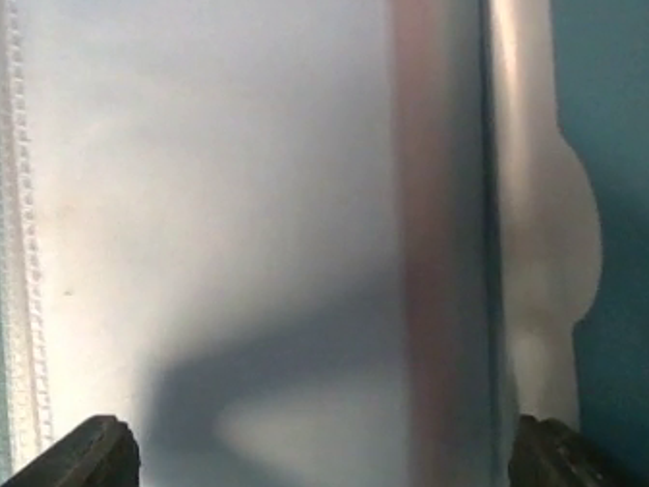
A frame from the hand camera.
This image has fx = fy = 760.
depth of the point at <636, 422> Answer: 8.2 cm.
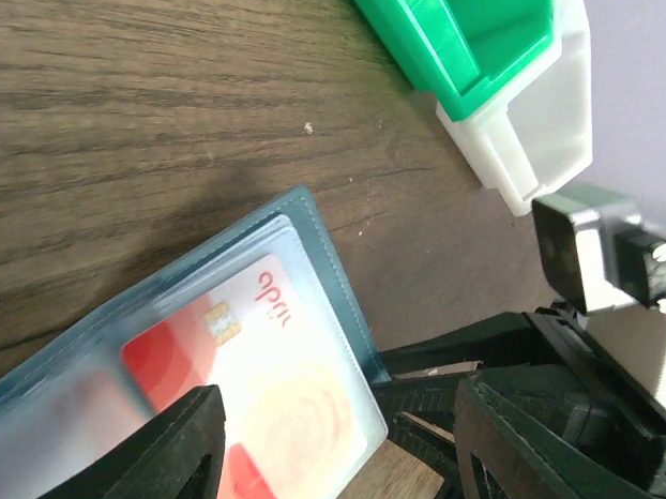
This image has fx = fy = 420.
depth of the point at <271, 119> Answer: 17.5 cm.
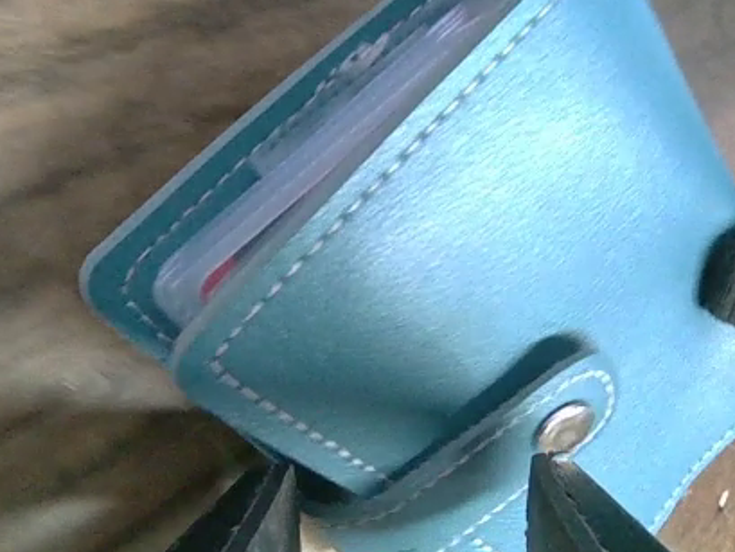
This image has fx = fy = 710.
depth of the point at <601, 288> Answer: 9.9 cm.
